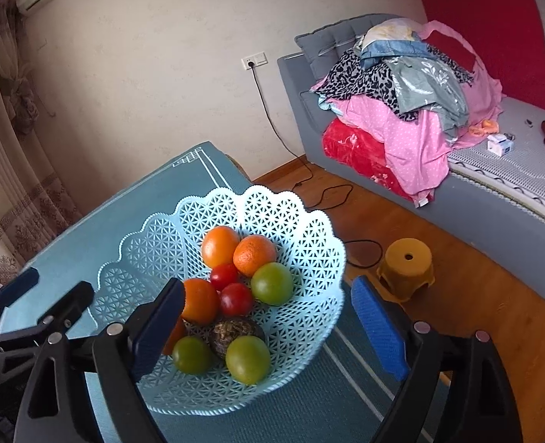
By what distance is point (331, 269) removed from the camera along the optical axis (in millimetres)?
158

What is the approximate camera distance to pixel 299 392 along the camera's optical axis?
129mm

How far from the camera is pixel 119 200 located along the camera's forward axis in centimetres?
51.0

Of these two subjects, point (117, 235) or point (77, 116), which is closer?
point (117, 235)

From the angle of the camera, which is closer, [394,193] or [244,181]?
[244,181]

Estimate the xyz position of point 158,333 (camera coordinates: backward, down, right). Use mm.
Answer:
(-77, 44, -44)

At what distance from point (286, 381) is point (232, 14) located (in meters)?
1.810

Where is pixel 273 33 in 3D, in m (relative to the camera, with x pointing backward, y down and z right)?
(-1.302, -1.335, 0.011)

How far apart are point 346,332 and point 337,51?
68.78 inches

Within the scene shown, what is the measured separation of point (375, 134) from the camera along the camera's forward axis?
3.558 feet

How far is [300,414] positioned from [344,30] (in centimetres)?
198.3

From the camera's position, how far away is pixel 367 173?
1260 mm

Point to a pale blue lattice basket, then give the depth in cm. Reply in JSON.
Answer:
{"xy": [147, 252], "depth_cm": 22.2}

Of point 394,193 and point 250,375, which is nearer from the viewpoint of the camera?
point 250,375

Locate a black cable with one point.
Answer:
(329, 199)

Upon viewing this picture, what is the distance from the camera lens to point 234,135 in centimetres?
155.5

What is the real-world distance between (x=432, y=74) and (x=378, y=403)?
3.738ft

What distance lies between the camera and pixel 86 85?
3.064ft

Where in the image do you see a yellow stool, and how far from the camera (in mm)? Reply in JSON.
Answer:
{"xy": [405, 268], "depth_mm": 766}

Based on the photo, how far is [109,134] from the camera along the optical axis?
116.1cm
